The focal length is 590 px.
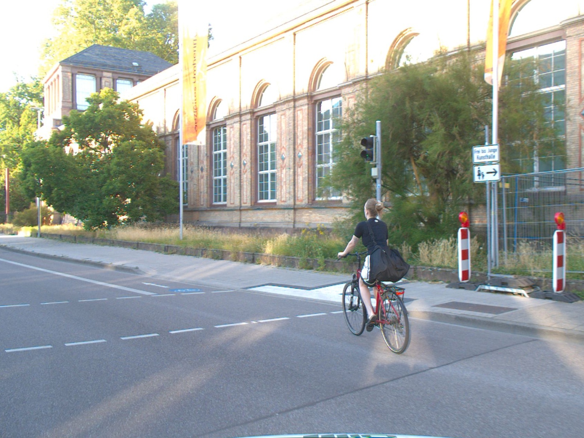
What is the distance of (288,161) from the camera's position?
1075 inches

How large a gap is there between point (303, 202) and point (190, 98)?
258 inches

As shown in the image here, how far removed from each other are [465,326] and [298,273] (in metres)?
7.26

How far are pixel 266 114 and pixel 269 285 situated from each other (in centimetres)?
1717

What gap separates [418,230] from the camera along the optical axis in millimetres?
14061

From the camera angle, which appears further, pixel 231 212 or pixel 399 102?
pixel 231 212

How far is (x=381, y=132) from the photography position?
1504 centimetres

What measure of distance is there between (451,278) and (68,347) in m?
7.95

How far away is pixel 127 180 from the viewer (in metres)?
31.9

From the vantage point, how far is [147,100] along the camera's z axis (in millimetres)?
41878

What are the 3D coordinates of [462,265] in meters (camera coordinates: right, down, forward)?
(4.08, 1.05, 13.95)

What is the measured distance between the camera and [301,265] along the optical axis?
16.6 metres

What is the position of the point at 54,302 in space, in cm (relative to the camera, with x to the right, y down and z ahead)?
(-439, 147, 1115)

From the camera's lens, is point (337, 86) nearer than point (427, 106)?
No

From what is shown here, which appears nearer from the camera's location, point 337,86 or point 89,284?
point 89,284

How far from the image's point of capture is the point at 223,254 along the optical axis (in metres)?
20.4

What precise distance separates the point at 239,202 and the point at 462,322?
23.0 m

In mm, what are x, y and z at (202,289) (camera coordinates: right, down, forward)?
(-2041, 1534, 13549)

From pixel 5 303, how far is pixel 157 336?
4599mm

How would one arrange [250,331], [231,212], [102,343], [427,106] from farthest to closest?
[231,212] > [427,106] > [250,331] > [102,343]

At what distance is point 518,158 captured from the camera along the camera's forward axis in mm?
13834

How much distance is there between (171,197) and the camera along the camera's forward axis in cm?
3378

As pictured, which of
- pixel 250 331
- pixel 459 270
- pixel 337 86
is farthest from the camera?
pixel 337 86
